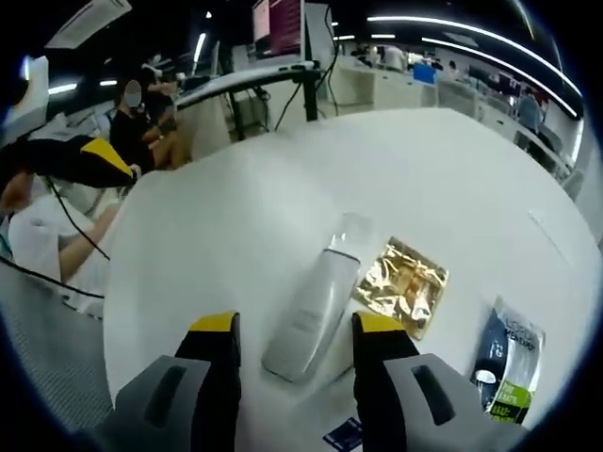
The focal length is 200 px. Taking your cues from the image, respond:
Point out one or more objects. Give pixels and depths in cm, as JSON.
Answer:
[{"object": "white tube", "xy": [312, 315], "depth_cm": 10.3}, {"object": "gold sachet", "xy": [402, 283], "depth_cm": 13.1}, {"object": "round table", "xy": [283, 207], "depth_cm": 20.5}]

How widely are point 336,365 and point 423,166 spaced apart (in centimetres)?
27.3

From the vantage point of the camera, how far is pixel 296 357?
3.51 inches

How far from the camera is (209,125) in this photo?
4.386ft

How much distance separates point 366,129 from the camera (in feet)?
1.116

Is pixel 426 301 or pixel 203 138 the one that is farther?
pixel 203 138

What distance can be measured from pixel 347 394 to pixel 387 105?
2833 millimetres

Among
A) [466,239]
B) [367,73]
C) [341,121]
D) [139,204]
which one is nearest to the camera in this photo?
[466,239]

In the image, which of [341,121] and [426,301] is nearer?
[426,301]

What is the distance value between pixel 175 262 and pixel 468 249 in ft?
0.943

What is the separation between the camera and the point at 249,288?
145 millimetres

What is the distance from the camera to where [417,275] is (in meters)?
0.133

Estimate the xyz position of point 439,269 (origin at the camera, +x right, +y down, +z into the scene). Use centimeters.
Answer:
(11.7, 3.6, 13.3)

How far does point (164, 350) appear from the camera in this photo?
0.355ft

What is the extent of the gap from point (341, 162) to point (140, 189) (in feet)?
1.201

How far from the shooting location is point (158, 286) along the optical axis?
0.150m

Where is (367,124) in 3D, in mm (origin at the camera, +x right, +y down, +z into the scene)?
(147, -215, 362)

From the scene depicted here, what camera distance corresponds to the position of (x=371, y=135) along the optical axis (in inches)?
12.64
